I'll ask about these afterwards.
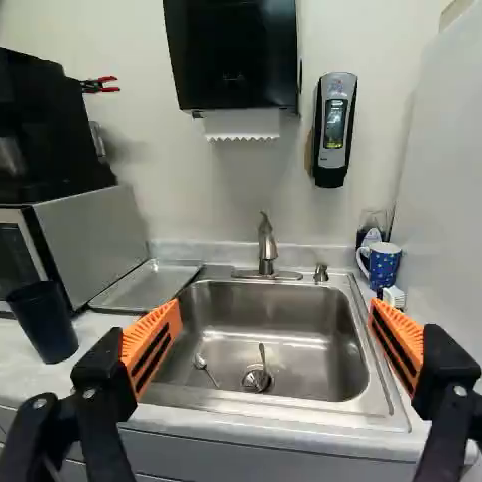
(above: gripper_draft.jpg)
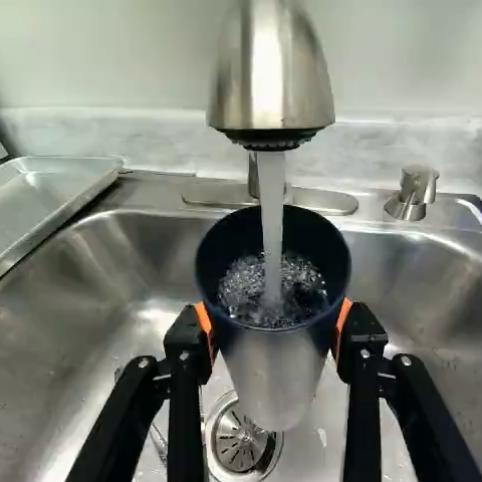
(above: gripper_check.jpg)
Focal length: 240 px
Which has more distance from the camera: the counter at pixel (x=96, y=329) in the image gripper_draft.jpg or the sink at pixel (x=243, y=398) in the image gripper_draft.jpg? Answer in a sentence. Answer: The more distant is the counter.
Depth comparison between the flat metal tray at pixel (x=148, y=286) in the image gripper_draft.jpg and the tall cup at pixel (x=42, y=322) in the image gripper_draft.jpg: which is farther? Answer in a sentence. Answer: The flat metal tray lies farther out.
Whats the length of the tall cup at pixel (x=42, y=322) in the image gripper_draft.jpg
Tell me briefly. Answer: Around 182 millimeters long.
